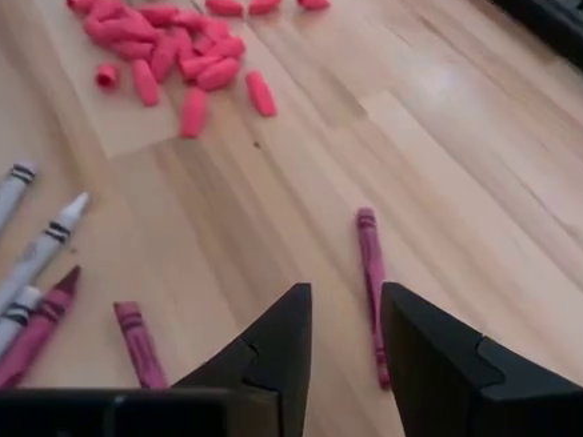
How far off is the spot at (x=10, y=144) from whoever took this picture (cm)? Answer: I'd estimate 21.7 centimeters.
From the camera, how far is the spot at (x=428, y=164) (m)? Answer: About 0.228 meters from the camera.
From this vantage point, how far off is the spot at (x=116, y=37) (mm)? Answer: Somewhere near 253 millimeters.
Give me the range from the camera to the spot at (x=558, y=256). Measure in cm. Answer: It's about 20.2 centimeters away.
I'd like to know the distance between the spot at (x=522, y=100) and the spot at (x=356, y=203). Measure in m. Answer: roughly 0.138 meters
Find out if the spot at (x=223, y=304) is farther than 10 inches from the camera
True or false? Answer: false
